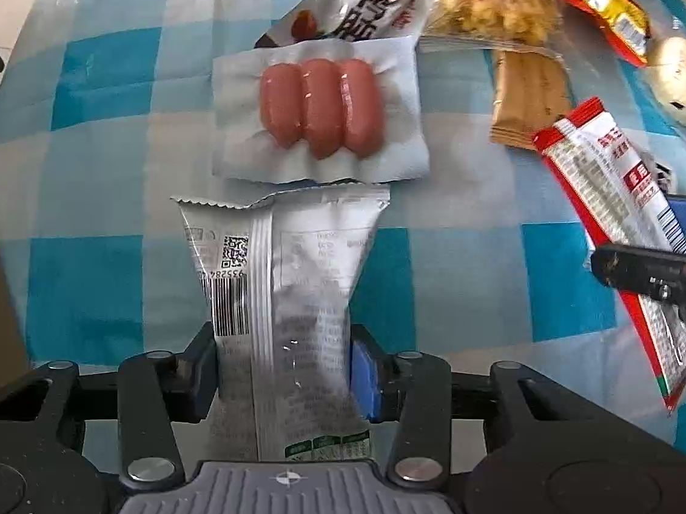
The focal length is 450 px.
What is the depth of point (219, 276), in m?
0.13
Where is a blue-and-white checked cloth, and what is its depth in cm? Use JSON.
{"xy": [144, 76], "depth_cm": 19.6}
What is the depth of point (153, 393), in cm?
8.4
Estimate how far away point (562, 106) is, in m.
0.19
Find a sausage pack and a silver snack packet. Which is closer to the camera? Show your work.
Sausage pack: pixel (319, 112), depth ≈ 18.0 cm
Silver snack packet: pixel (283, 282), depth ≈ 13.2 cm
Depths: 13.2 < 18.0
Closer: silver snack packet
